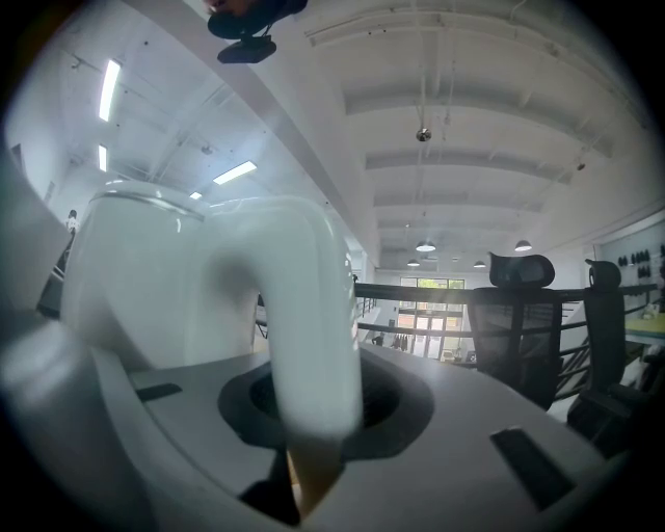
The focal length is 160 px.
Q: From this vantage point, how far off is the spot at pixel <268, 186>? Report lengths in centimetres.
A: about 418.1 centimetres
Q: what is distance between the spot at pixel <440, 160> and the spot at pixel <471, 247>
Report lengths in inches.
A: about 167.5 inches
